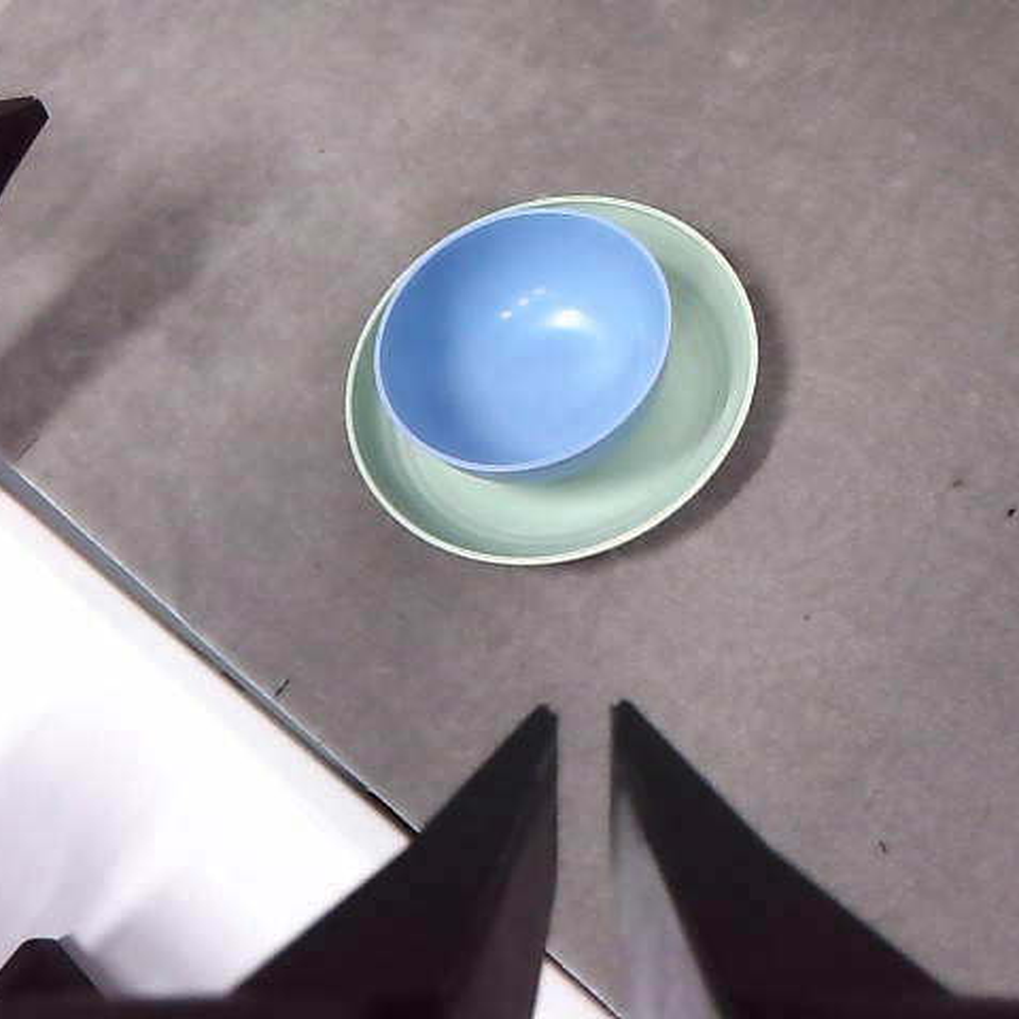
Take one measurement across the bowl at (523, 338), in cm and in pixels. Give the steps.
Physical size ≈ 12.8 cm
Edge pixels: (467, 468), (581, 212)
Size in pixels = sqrt((581 - 467)^2 + (468 - 212)^2) = 280 px
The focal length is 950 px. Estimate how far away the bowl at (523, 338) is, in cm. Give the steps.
Depth = focal length * physical size / size in pixels = 950 * 12.8 / 280 = 43.4 cm
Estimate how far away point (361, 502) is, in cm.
47.3
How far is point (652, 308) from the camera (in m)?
0.427
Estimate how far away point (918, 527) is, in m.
0.409
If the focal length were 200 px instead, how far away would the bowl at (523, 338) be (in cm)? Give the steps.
Depth = focal length * physical size / size in pixels = 200 * 12.8 / 280 = 9.1 cm
